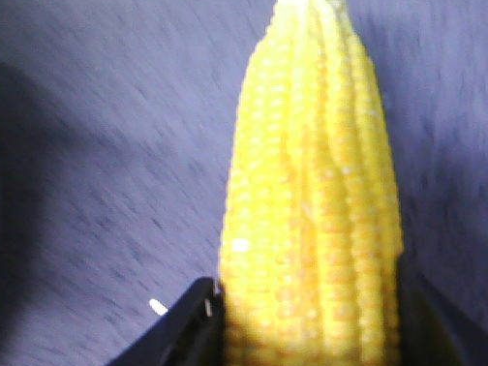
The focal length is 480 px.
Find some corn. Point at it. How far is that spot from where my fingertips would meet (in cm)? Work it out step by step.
Where the fingertips would meet: at (311, 311), depth: about 11.7 cm
Corn: at (312, 247), depth: about 10.0 cm
Ahead = object depth - fingertip depth = 10.0 - 11.7 = -1.7 cm
Right of the fingertips: about 0.0 cm
Down from the fingertips: about -1.8 cm
Distance = sqrt(ahead^2 + right^2 + down^2) = sqrt((-1.7)^2 + 0.0^2 + (-1.8)^2) = 2.5 cm
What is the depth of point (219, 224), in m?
0.20
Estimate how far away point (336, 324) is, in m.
0.09
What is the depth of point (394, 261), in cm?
10.8
